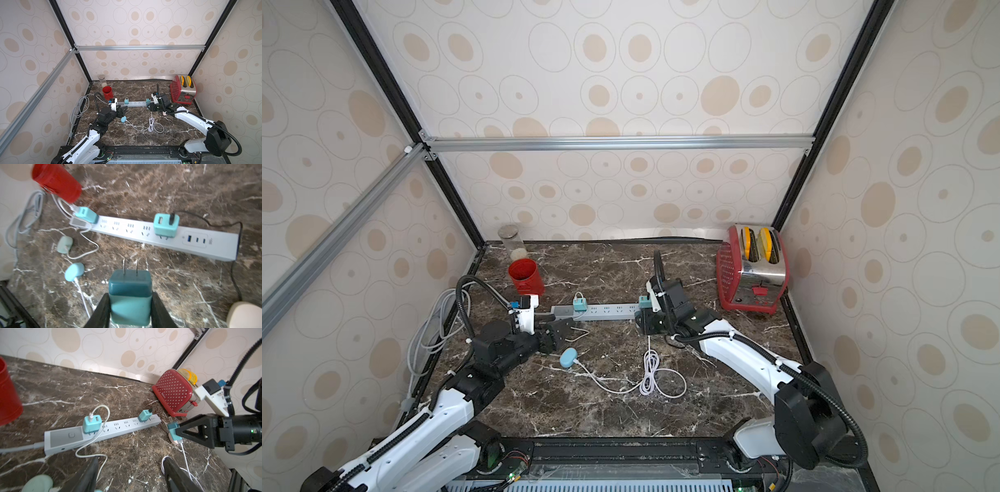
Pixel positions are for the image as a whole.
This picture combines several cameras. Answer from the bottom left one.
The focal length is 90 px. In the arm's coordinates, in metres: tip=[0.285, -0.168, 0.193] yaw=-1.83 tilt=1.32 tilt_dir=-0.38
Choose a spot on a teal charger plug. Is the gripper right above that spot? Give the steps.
Teal charger plug: pixel (173, 433)
Going straight down, the gripper lands at: (95, 491)
Offset right in the image ≈ 0.160 m
Offset up in the image ≈ 0.109 m
Image right, in the arm's axes = (cos(yaw), sin(yaw)) = (cos(-1.83), sin(-1.83)) = (-0.256, -0.967)
Image up, in the arm's axes = (-sin(yaw), cos(yaw)) = (0.967, -0.256)
Move = offset right × image right + offset up × image up = 0.160 × (-0.256, -0.967) + 0.109 × (0.967, -0.256) = (0.064, -0.183) m
Target = tip + move = (0.285, -0.168) + (0.064, -0.183) = (0.349, -0.351) m
Length of the move = √(0.064² + (-0.183)²) = 0.194 m
Lined up (within 0.02 m)? 0.194 ≥ 0.02, so no
